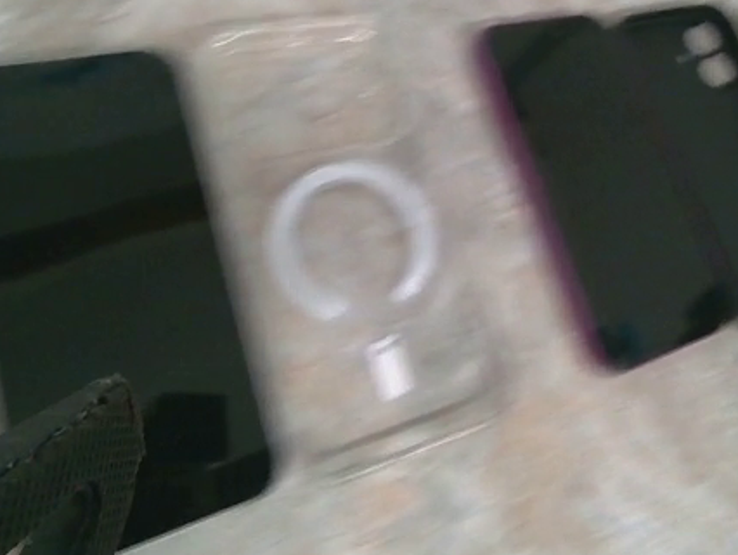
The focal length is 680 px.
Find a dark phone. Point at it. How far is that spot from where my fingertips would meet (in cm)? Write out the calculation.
Where the fingertips would meet: at (463, 412), depth ≈ 9.6 cm
Dark phone: at (92, 262), depth ≈ 19.8 cm
Forward = object depth - fingertip depth = 19.8 - 9.6 = 10.2 cm
Right of the fingertips ≈ -10.7 cm
Down from the fingertips ≈ -0.8 cm
Distance = √(forward² + right² + down²) = √(10.2² + (-10.7)² + (-0.8)²) = 14.8 cm
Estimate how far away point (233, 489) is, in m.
0.192
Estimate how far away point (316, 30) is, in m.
0.263
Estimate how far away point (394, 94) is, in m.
0.265
